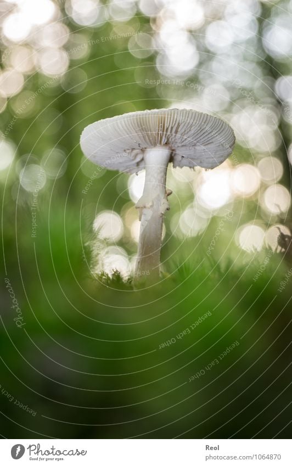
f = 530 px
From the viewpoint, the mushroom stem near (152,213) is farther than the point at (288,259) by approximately 10.4 cm.
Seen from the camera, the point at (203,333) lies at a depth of 16.3 cm.
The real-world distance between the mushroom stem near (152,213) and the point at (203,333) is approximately 15.2 cm.
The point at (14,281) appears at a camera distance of 17.4 cm.
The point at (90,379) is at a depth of 16.0 cm.
